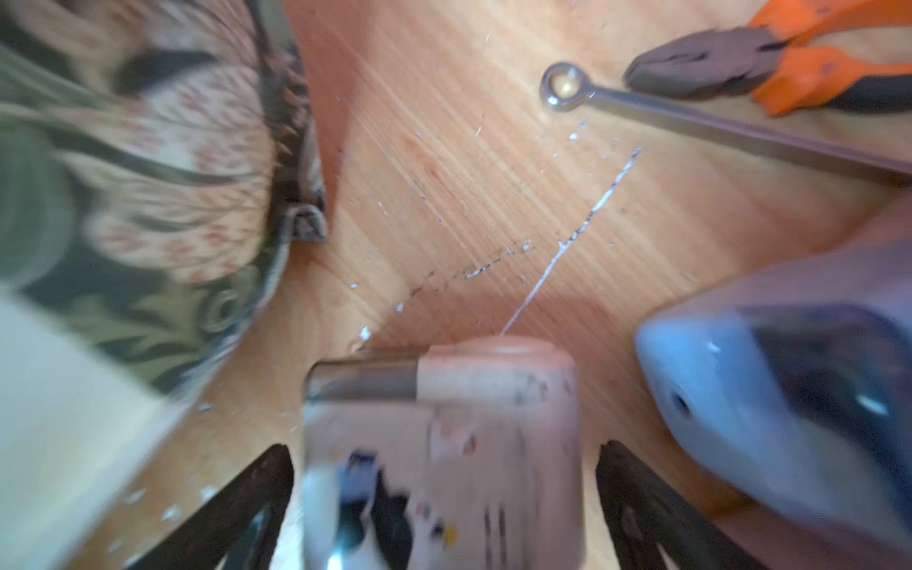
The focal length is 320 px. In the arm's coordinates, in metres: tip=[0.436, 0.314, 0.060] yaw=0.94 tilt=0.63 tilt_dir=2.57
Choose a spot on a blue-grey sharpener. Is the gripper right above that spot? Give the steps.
Blue-grey sharpener: at (765, 419)
Spot straight below the gripper: (448, 460)
Error right in the image: about 0.086 m
Error up in the image: about 0.015 m
Image right, in the arm's axes = (cos(yaw), sin(yaw)) = (cos(0.94), sin(0.94)) = (0.590, 0.808)
Image up, in the arm's axes = (-sin(yaw), cos(yaw)) = (-0.808, 0.590)
Move = error right * image right + error up * image up = 0.086 * (0.590, 0.808) + 0.015 * (-0.808, 0.590) = (0.039, 0.078) m
Target = tip + move = (0.436, 0.314) + (0.039, 0.078) = (0.475, 0.392) m
Distance to move = sqrt(0.039^2 + 0.078^2) = 0.087 m
Lined up (within 0.02 m)? 0.087 >= 0.02, so no
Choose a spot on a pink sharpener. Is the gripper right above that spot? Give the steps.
Pink sharpener: at (493, 394)
Spot straight below the gripper: (448, 460)
Error right in the image: about 0.013 m
Error up in the image: about 0.019 m
Image right, in the arm's axes = (cos(yaw), sin(yaw)) = (cos(0.94), sin(0.94)) = (0.590, 0.808)
Image up, in the arm's axes = (-sin(yaw), cos(yaw)) = (-0.808, 0.590)
Move = error right * image right + error up * image up = 0.013 * (0.590, 0.808) + 0.019 * (-0.808, 0.590) = (-0.008, 0.022) m
Target = tip + move = (0.436, 0.314) + (-0.008, 0.022) = (0.428, 0.336) m
Distance to move = sqrt((-0.008)^2 + 0.022^2) = 0.023 m
Lined up (within 0.02 m)? 0.023 >= 0.02, so no
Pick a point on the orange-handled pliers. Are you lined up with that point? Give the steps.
Orange-handled pliers: at (815, 74)
Spot straight below the gripper: (448, 460)
Error right in the image: about 0.146 m
Error up in the image: about 0.133 m
Image right, in the arm's axes = (cos(yaw), sin(yaw)) = (cos(0.94), sin(0.94)) = (0.590, 0.808)
Image up, in the arm's axes = (-sin(yaw), cos(yaw)) = (-0.808, 0.590)
Move = error right * image right + error up * image up = 0.146 * (0.590, 0.808) + 0.133 * (-0.808, 0.590) = (-0.021, 0.196) m
Target = tip + move = (0.436, 0.314) + (-0.021, 0.196) = (0.415, 0.510) m
Distance to move = sqrt((-0.021)^2 + 0.196^2) = 0.197 m
Lined up (within 0.02 m)? 0.197 >= 0.02, so no
